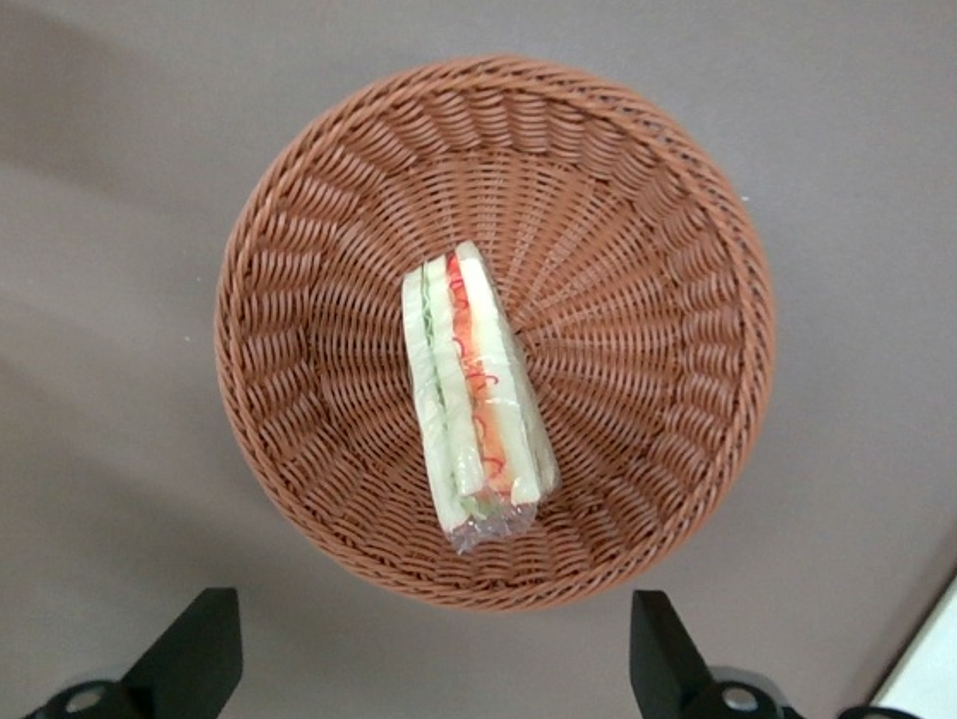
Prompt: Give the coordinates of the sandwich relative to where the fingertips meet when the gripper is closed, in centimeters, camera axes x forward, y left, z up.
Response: [14.5, -0.4, 4.4]

